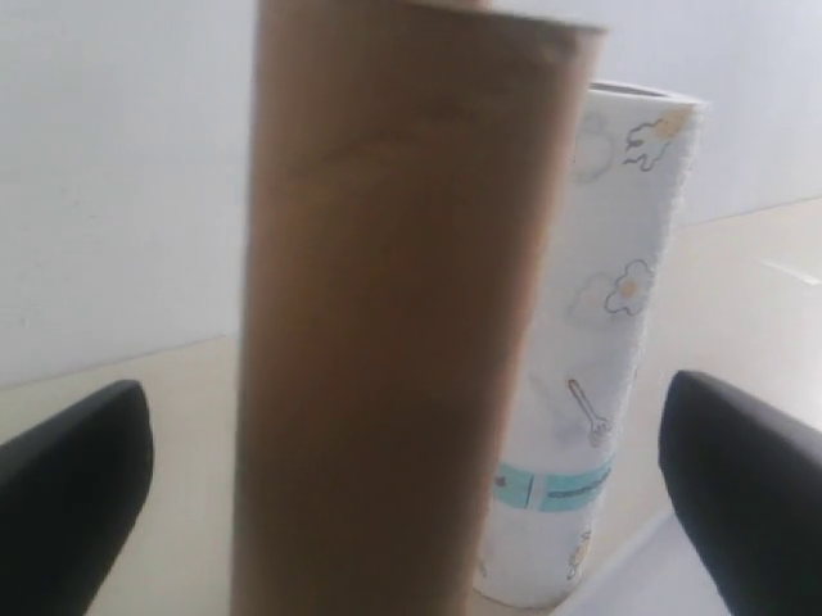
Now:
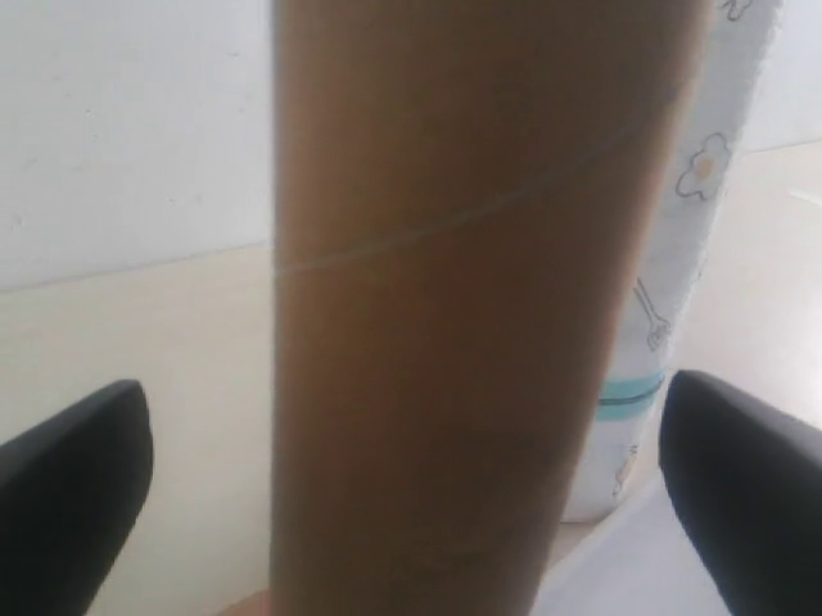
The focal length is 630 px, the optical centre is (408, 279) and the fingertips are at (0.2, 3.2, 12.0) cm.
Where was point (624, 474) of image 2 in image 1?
[578, 558]
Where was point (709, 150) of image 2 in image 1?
[631, 274]
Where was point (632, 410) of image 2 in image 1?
[579, 500]
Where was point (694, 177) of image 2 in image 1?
[620, 297]
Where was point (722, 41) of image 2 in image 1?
[636, 188]
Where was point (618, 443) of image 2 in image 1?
[568, 531]
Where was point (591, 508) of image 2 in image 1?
[547, 592]
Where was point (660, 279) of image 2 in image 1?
[596, 382]
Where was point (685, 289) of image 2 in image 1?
[621, 389]
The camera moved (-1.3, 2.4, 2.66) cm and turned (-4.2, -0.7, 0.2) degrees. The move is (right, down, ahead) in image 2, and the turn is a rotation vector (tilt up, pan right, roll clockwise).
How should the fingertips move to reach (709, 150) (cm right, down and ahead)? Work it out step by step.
Same point in image 1: (631, 274)
Lens distortion: small
Without the rotation = (631, 274) rotated by (4.2, 0.7, -0.2) degrees = (640, 227)
Disparity in y = 227 - 150 = 77 px
Pixels from centre = 227 - 279 = -52 px
Depth = (focal length × move down - pixels from centre × move ahead) / disparity = (630 × 2.4 - (-52) × 2.66) / 77 = (1512 - (-138.32)) / 77 = 1650.32 / 77 = 21.4 cm
Right of the camera = (x - centre x) × depth / focal length = (709 - 408) × 21.4 / 630 = 10.2 cm
Down from the camera = (y - centre y) × depth / focal length = (150 - 279) × 21.4 / 630 = -4.4 cm
From the fingertips = (right, down, depth) - fingertips = (10.2, -4.4, 21.4) - (0.2, 3.2, 12.0) = (10.0, -7.6, 9.4) cm
Between the fingers? no
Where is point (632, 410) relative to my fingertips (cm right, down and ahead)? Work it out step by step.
Same point in image 1: (579, 500)
Lens distortion: small
Without the rotation = (579, 500) rotated by (4.2, 0.7, -0.2) degrees = (584, 449)
Disparity in x = 584 - 632 = -48 px
Pixels from centre = 584 - 408 = 176 px
Depth = (focal length × move right - pixels from centre × move ahead) / disparity = (630 × (-1.3) - 176 × 2.66) / (-48) = (-819 - 468.16) / (-48) = -1287.16 / (-48) = 26.8 cm
Right of the camera = (x - centre x) × depth / focal length = (632 - 408) × 26.8 / 630 = 9.5 cm
Down from the camera = (y - centre y) × depth / focal length = (410 - 279) × 26.8 / 630 = 5.6 cm
From the fingertips = (right, down, depth) - fingertips = (9.5, 5.6, 26.8) - (0.2, 3.2, 12.0) = (9.3, 2.4, 14.8) cm
Between the fingers? no
